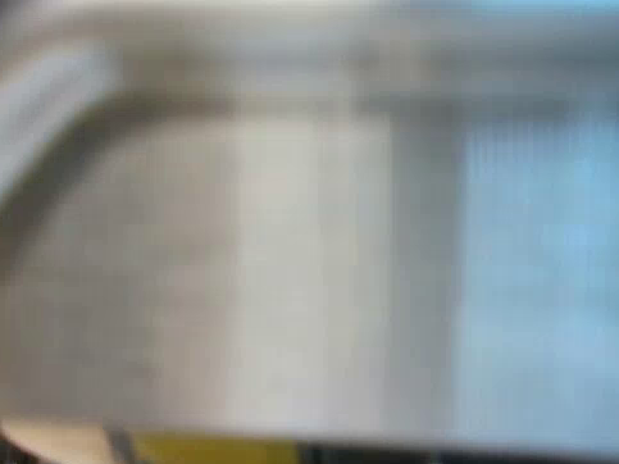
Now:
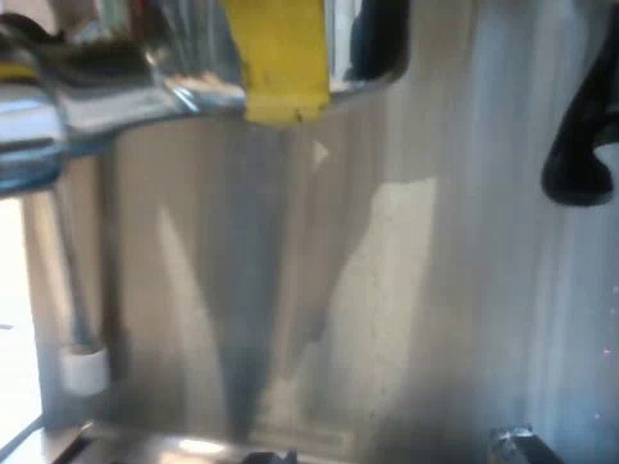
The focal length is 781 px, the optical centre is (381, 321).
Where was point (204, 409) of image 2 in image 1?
out of view
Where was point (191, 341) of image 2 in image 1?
out of view
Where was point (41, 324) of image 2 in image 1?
out of view
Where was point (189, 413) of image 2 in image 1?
out of view
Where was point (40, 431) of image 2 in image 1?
out of view
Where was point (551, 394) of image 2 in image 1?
out of view
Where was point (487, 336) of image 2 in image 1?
out of view
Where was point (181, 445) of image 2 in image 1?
out of view
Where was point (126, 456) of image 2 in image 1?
out of view
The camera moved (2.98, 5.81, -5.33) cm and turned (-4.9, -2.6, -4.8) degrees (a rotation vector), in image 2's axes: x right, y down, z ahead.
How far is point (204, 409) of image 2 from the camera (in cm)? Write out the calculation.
In image 1: out of view, so can't triangulate
Depth ≈ 26.1 cm
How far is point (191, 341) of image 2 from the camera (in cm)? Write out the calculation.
In image 1: out of view, so can't triangulate
Depth ≈ 25.1 cm
